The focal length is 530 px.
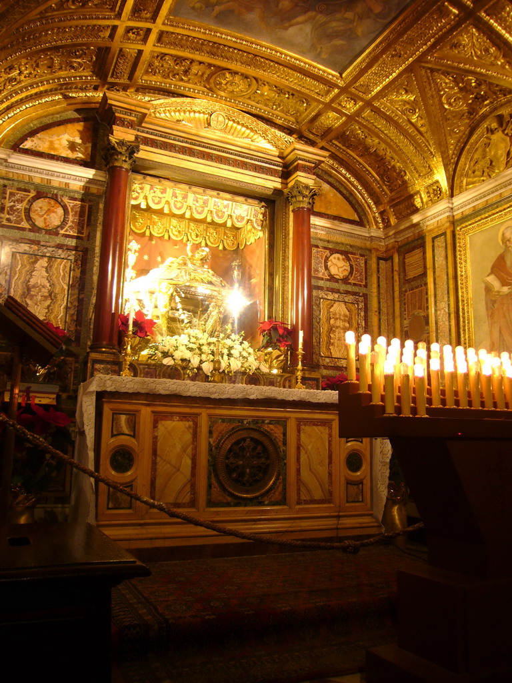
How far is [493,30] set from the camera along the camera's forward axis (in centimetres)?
577

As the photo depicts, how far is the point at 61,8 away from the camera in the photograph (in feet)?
18.9

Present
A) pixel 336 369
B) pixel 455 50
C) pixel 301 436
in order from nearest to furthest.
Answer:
pixel 301 436, pixel 455 50, pixel 336 369

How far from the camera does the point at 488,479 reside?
7.13 feet

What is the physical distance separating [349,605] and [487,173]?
6117 millimetres

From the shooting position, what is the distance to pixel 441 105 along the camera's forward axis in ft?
22.9

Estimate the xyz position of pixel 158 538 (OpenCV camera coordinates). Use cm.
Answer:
(-78, 157, 420)

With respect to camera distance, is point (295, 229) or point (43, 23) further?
point (295, 229)

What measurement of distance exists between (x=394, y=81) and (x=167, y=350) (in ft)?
15.0

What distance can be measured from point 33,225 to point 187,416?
11.2 ft

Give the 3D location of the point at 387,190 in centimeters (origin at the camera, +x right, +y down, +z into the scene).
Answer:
(209, -240, 837)

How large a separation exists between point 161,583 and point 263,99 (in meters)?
6.36

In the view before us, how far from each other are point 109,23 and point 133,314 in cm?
341

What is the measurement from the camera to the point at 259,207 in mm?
7570

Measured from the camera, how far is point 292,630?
2.77 metres

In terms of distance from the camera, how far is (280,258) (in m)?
7.35

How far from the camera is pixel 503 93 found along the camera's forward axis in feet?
21.4

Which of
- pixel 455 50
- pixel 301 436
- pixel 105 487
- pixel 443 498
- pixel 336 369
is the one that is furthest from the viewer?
pixel 336 369

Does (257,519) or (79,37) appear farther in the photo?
(79,37)

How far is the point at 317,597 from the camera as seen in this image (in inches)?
122

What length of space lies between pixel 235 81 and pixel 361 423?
6.14m

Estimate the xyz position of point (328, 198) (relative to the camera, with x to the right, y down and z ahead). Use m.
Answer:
(1.13, -2.24, 8.24)

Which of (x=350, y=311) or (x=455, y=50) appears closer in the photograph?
(x=455, y=50)
